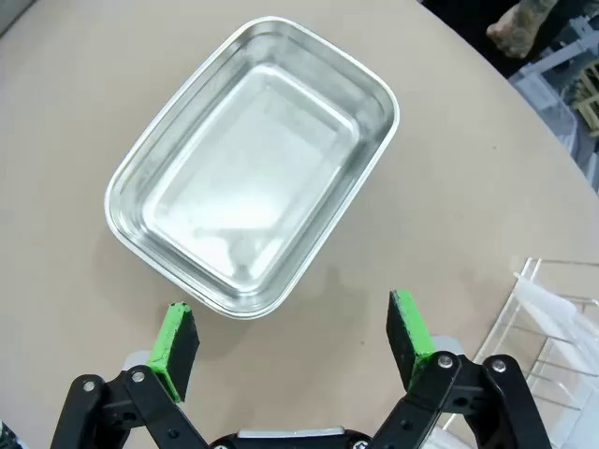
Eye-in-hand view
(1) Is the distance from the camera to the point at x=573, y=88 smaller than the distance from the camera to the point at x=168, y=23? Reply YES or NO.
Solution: NO.
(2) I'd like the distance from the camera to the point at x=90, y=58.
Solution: About 23 cm.
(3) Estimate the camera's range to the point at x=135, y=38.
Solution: About 24 cm.
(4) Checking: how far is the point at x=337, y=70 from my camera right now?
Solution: About 24 cm.
